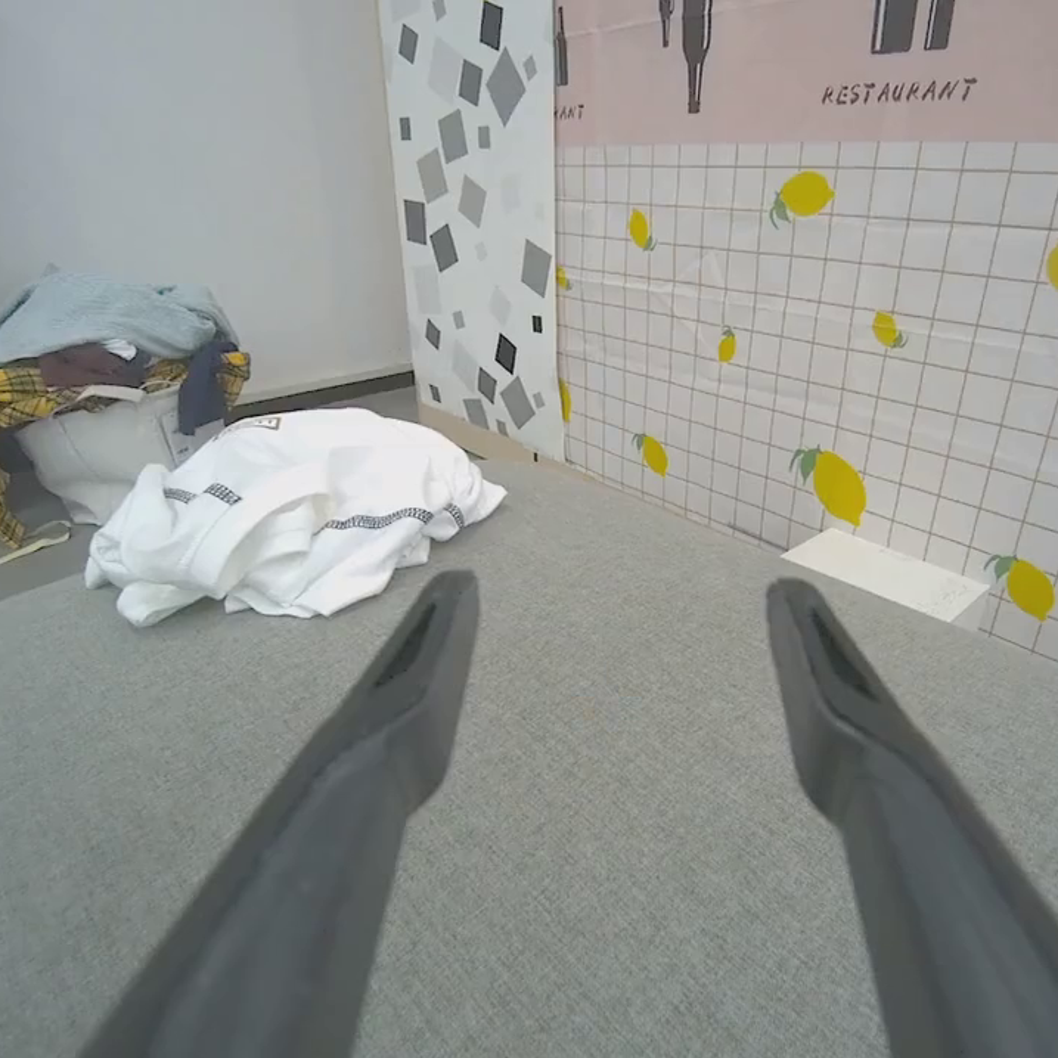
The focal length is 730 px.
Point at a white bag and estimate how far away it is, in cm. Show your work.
Location: (93, 447)
Edge pixels: (46, 487), (174, 388)
Size in pixels = √((174 − 46)² + (487 − 388)²) = 162 px
True size ≈ 30.4 cm
Distance = focal length × true size / size in pixels = 730 × 30.4 / 162 = 137.0 cm
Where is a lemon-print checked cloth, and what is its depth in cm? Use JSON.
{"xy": [8, 400], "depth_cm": 116.9}
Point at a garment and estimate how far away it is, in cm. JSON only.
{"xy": [316, 496], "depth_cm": 41.5}
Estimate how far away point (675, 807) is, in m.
0.277
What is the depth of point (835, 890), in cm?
24.3
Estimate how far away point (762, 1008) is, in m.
0.209
